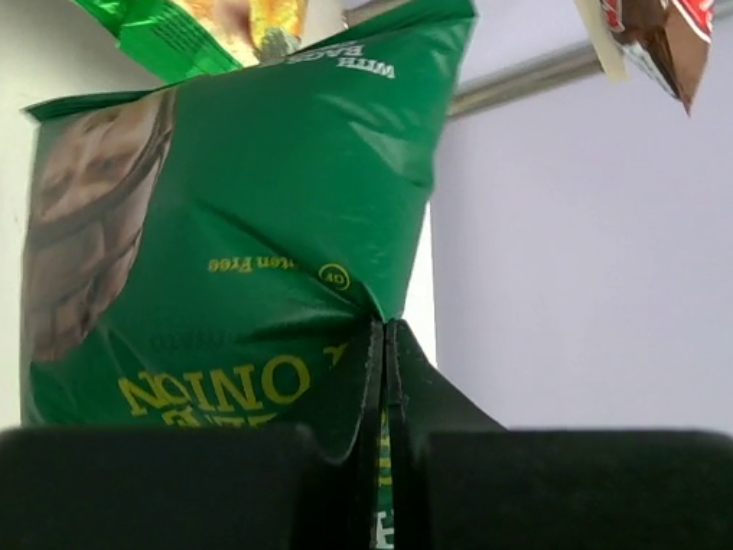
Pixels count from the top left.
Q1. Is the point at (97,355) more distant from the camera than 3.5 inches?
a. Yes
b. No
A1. a

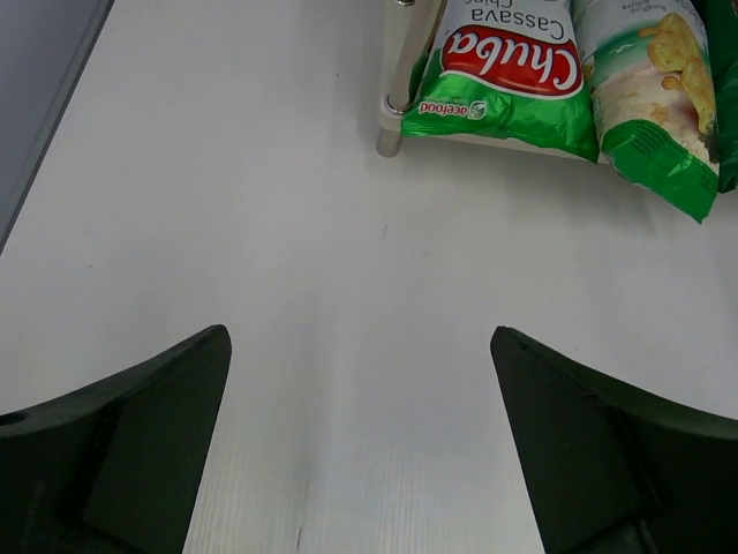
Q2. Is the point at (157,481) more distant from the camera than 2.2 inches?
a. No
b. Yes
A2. b

